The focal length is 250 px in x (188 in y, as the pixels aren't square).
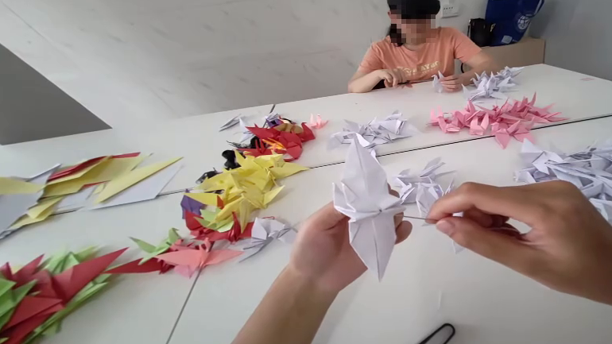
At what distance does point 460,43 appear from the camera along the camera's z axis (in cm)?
89.5

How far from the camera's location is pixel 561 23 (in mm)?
1159

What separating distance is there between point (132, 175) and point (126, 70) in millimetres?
1506

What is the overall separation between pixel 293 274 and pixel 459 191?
0.167m

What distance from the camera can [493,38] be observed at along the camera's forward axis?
54.62 inches

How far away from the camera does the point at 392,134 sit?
64.0 centimetres

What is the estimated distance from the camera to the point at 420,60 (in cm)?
99.5

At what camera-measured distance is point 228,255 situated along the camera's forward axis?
49.2 centimetres

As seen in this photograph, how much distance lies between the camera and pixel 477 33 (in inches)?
56.81

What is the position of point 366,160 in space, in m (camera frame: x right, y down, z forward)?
(0.041, -0.011, 0.177)

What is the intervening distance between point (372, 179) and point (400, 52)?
3.737ft

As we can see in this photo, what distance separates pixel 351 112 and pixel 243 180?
49.9 centimetres

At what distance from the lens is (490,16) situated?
133.6 cm

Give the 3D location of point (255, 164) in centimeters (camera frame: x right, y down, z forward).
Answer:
(-10.8, -2.5, 66.8)

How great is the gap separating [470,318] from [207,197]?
0.566 metres

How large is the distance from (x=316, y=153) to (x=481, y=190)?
572mm

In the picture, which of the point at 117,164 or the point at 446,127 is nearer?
the point at 446,127

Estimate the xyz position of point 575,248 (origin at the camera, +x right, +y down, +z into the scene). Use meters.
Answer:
(0.126, 0.052, 0.091)

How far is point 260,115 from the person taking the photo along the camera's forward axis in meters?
1.040
